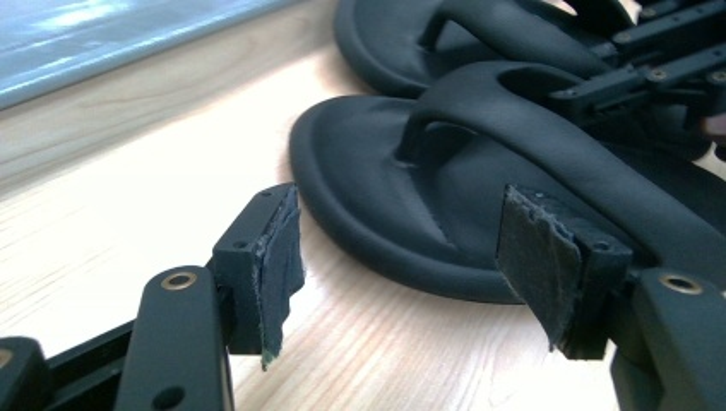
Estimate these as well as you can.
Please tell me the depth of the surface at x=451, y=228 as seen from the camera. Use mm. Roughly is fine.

161 mm

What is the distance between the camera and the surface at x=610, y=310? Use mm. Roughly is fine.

72 mm

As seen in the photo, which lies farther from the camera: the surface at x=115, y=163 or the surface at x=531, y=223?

the surface at x=115, y=163

